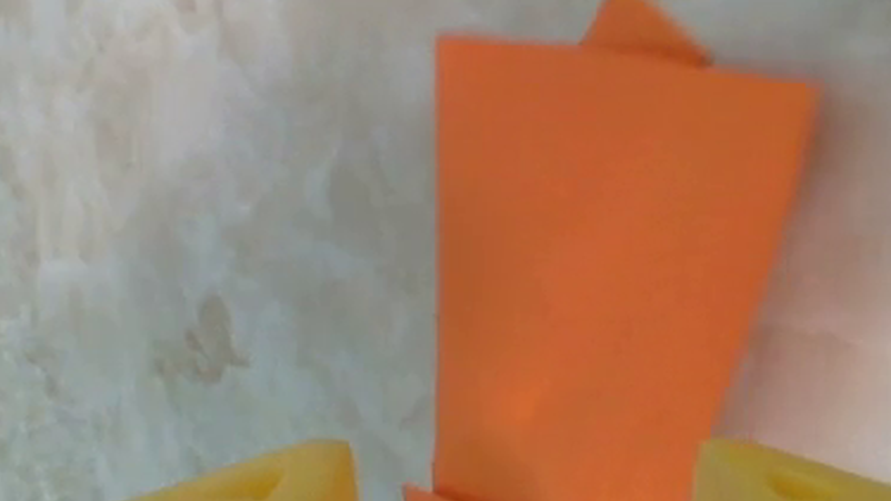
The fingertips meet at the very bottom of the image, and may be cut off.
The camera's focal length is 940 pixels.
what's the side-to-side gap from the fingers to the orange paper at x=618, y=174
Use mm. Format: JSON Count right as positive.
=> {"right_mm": 17}
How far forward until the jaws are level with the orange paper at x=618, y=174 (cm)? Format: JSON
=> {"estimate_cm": 7.4}
